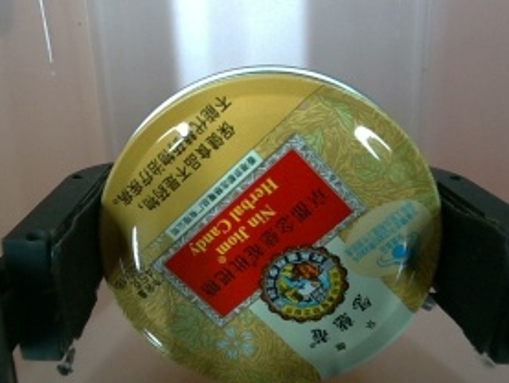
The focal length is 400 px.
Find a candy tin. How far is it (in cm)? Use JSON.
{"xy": [271, 203], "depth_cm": 7.1}
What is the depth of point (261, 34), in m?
0.171
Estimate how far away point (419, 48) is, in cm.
17.0
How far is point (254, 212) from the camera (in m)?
0.072
